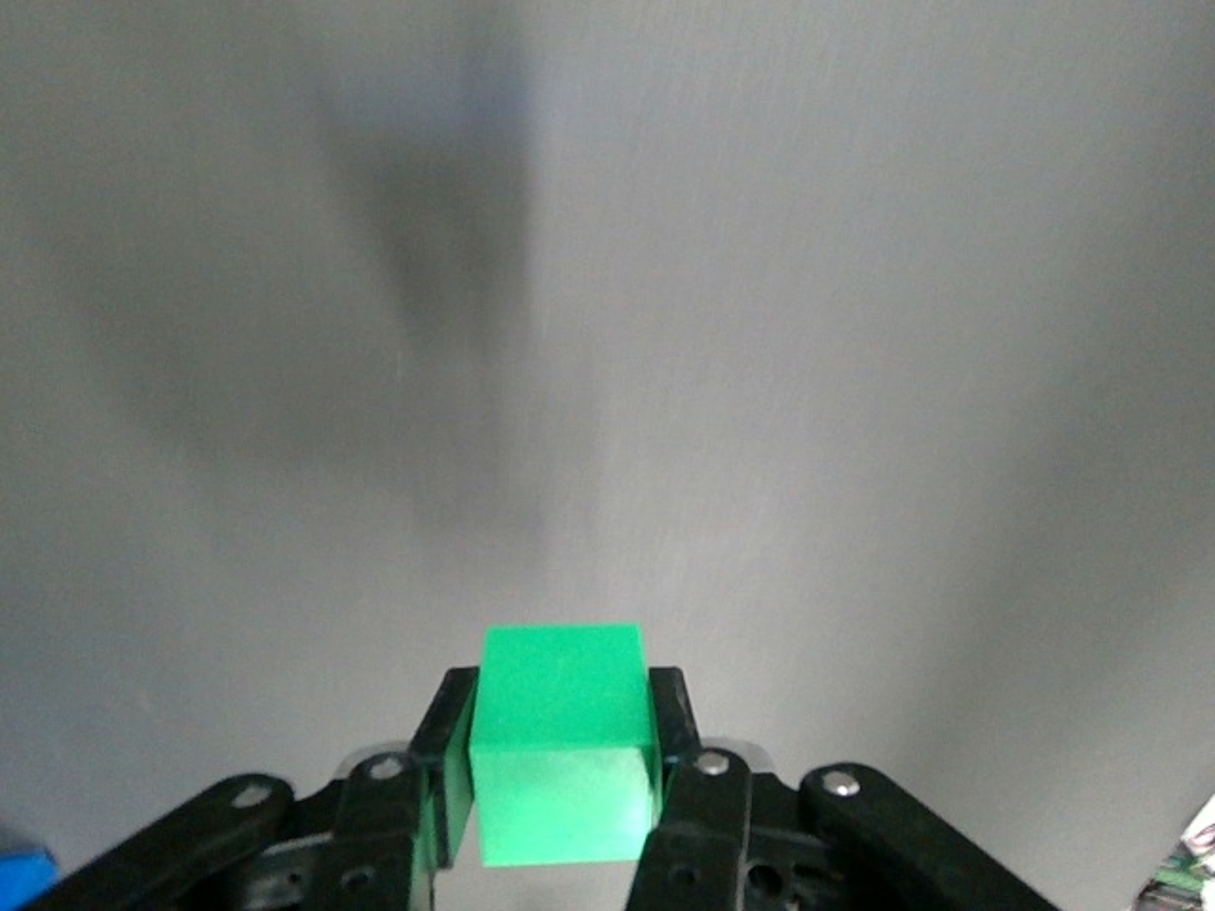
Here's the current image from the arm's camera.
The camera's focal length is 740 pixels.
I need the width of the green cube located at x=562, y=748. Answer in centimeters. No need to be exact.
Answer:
3 centimetres
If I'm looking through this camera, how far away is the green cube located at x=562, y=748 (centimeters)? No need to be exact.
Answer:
13 centimetres
